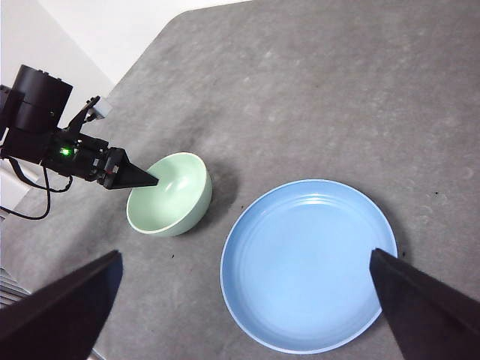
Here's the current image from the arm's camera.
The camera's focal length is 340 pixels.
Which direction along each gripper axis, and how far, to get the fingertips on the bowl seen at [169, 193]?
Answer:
left: 12.4 cm / down: 14.8 cm / forward: 39.6 cm
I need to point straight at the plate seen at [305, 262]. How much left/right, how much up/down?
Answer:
right: 6.9 cm / down: 16.0 cm
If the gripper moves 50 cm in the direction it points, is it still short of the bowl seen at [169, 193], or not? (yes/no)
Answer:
no
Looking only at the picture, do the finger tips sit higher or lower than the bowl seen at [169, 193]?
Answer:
lower
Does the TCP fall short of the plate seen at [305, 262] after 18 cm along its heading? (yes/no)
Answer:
yes
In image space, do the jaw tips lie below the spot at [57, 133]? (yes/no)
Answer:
yes
